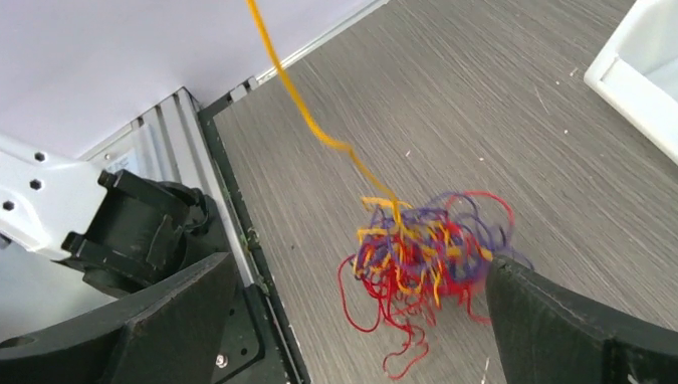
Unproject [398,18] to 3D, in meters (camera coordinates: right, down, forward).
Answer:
(0.071, -0.206, 0.521)

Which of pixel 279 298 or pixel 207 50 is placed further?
pixel 207 50

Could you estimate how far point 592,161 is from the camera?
336mm

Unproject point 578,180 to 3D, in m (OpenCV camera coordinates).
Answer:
(0.190, -0.009, 0.333)

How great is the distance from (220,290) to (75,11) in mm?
509

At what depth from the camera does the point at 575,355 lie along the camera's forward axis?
82 millimetres

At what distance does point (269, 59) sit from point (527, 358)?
1.953ft

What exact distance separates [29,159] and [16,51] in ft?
1.063

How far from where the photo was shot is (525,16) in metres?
0.443

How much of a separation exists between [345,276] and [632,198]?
23.3 cm

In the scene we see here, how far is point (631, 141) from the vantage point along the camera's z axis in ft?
1.088

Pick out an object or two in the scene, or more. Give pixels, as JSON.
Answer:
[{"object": "orange-yellow cable", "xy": [291, 89]}]

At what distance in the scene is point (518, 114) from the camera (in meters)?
0.386

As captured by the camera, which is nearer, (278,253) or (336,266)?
(336,266)

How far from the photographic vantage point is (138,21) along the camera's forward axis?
54.3 cm

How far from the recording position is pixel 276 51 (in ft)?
2.088

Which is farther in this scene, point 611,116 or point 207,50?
point 207,50

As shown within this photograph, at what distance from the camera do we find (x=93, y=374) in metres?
0.075
